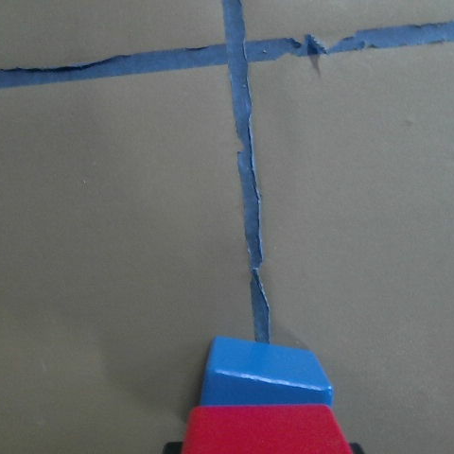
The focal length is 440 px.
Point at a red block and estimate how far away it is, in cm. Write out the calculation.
Pixel: (238, 429)
Edge pixels: (187, 429), (340, 429)
Size in pixels = 340 − 187 = 153 px
True size ≈ 4.9 cm
Depth = focal length × true size ÷ size in pixels = 440 × 4.9 ÷ 153 = 14.1 cm
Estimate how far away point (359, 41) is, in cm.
21.3
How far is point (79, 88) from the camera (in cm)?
21.3
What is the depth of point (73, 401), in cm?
21.6
